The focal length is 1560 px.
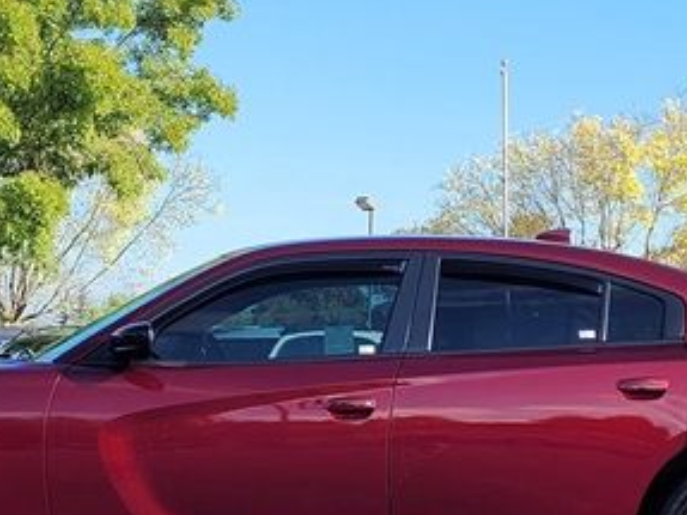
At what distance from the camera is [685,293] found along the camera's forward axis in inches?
245

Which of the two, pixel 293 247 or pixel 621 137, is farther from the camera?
pixel 621 137

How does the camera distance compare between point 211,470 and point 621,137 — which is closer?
point 211,470

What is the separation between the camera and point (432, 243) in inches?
248

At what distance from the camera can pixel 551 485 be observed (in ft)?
19.4

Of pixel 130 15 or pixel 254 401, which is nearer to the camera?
pixel 254 401

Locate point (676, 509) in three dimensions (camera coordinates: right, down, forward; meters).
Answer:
(1.28, 0.96, 5.95)

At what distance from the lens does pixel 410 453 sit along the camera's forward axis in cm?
588

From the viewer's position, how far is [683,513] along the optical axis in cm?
596

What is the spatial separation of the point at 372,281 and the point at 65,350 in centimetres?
124

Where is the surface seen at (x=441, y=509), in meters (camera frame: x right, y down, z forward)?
(0.37, 0.96, 5.90)

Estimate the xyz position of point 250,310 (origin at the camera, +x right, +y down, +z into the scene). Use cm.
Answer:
(-37, 21, 616)

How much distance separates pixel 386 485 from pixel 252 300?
91cm

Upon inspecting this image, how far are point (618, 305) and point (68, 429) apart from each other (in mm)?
2214

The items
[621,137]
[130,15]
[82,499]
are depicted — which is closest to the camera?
[82,499]

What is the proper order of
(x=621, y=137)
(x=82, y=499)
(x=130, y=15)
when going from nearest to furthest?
1. (x=82, y=499)
2. (x=130, y=15)
3. (x=621, y=137)

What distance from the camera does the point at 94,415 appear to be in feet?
19.3

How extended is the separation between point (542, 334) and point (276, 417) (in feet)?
3.65

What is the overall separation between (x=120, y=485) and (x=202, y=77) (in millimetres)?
21904

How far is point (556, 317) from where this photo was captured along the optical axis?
243 inches

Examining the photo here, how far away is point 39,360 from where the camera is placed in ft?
20.1

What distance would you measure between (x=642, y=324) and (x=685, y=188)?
1429 inches

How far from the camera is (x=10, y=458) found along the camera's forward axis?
19.3 feet
